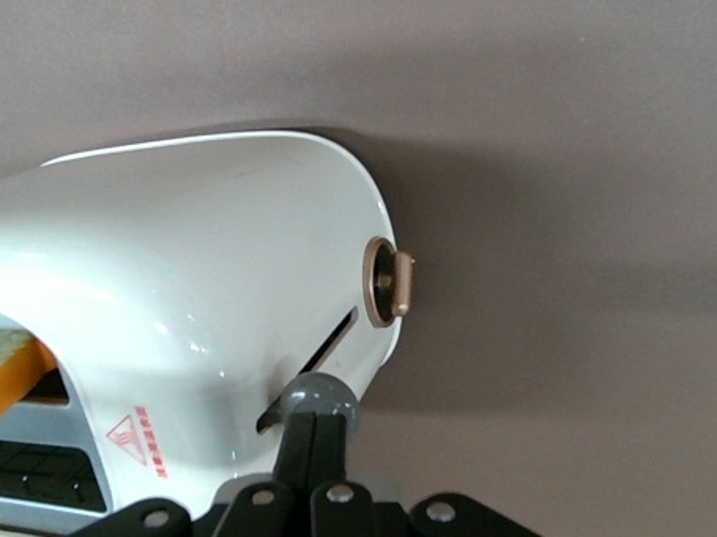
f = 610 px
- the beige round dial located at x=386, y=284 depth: 26.4 cm
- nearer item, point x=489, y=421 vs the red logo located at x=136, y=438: the red logo located at x=136, y=438
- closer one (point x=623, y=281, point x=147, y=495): point x=147, y=495
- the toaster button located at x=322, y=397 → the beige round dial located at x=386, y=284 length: 10.2 cm
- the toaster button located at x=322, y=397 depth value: 16.9 cm
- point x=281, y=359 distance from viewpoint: 18.7 cm
